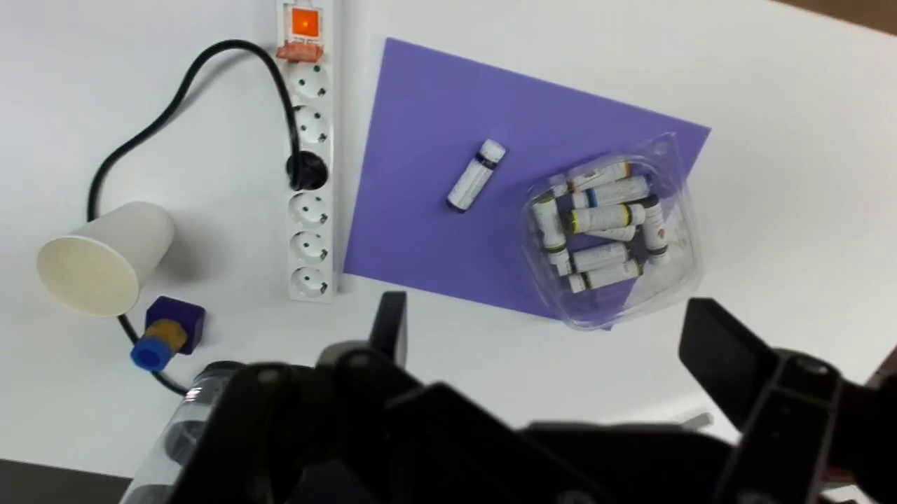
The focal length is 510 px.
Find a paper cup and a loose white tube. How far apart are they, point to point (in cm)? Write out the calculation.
Paper cup: pixel (140, 231), depth ≈ 49.7 cm
Loose white tube: pixel (476, 176), depth ≈ 50.7 cm
Offset across the image ≈ 33.0 cm
Depth offset = 50.7 - 49.7 = 1.0 cm
Distance = sqrt(offset across the image^2 + depth offset^2) = sqrt(33.0^2 + 1.0^2) = 33.0 cm
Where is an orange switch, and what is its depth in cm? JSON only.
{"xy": [305, 22], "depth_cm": 42.6}
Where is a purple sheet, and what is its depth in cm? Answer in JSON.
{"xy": [434, 223], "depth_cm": 56.0}
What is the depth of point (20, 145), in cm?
51.0
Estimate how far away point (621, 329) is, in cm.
63.5
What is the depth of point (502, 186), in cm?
53.9
